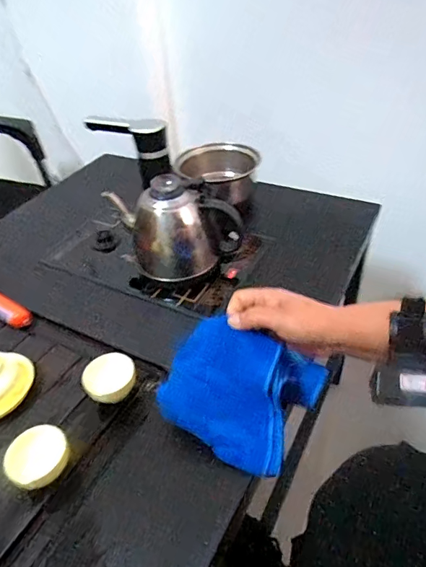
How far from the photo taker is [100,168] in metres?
1.012

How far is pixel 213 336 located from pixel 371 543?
0.259 m

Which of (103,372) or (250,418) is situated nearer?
(250,418)

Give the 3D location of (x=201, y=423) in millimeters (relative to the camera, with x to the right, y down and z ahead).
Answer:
(-12, 149, 443)

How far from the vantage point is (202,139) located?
3.772ft

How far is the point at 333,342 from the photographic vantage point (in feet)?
1.349

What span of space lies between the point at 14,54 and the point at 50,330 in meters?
0.947

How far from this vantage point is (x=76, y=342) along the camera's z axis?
1.943 ft

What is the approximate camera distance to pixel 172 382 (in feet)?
1.455

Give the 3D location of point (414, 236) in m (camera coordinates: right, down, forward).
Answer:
(0.446, -0.105, 0.927)

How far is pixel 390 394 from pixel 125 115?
112.4cm

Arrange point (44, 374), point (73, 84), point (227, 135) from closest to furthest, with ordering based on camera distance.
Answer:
point (44, 374) → point (227, 135) → point (73, 84)

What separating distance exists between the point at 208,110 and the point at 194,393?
2.646 feet

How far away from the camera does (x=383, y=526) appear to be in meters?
0.418

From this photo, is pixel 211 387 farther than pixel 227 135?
No

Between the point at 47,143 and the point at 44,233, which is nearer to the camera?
the point at 44,233

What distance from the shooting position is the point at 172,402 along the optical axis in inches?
17.49

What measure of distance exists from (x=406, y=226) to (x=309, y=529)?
2.210 ft

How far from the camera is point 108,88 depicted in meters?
1.180

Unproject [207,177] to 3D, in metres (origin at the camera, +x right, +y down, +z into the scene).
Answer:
(-0.011, -0.221, 0.868)

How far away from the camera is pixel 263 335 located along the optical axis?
0.444 m

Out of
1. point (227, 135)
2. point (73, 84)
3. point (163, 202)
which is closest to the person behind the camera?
point (163, 202)

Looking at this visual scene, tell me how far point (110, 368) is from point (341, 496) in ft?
0.960
